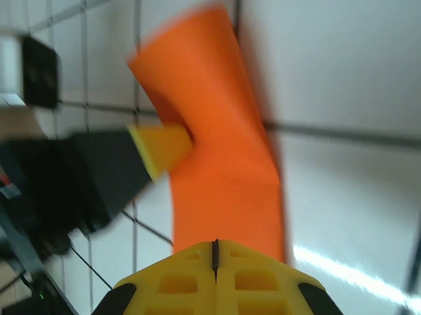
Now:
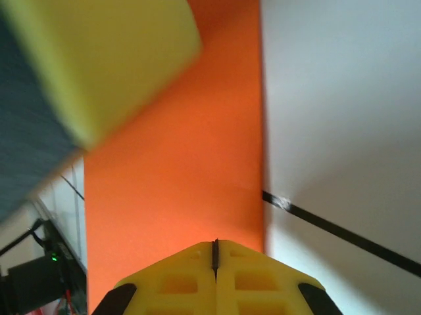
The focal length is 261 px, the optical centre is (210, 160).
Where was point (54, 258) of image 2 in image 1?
[41, 296]
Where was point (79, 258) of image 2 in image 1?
[63, 293]
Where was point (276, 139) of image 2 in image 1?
[162, 209]
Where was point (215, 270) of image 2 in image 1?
on the gripper
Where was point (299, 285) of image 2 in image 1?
on the gripper
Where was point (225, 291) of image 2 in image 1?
on the gripper
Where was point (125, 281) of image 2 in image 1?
on the gripper
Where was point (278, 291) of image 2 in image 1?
on the gripper
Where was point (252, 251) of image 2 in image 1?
on the gripper
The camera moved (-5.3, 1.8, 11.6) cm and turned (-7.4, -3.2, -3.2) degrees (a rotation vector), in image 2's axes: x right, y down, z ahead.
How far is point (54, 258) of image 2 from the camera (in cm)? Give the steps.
Match in image 1: (41, 296)
Lens distortion: small
With the camera's turn undone = (41, 296) rotated by (7.4, 3.2, 3.2) degrees = (63, 244)
Disparity in y = 244 - 258 = -14 px
Pixels from centre = 244 - 160 = 84 px
Depth = (focal length * move down - pixels from centre * move ahead) / disparity = (261 * 1.8 - 84 * 11.6) / (-14) = (469.8 - 974.4) / (-14) = -504.6 / (-14) = 36.0 cm
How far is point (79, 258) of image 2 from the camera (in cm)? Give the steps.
Match in image 1: (63, 293)
Lens distortion: small
With the camera's turn undone = (63, 293) rotated by (7.4, 3.2, 3.2) degrees = (83, 243)
Disparity in y = 243 - 258 = -15 px
Pixels from centre = 243 - 160 = 83 px
Depth = (focal length * move down - pixels from centre * move ahead) / disparity = (261 * 1.8 - 83 * 11.6) / (-15) = (469.8 - 962.8) / (-15) = -493 / (-15) = 32.9 cm
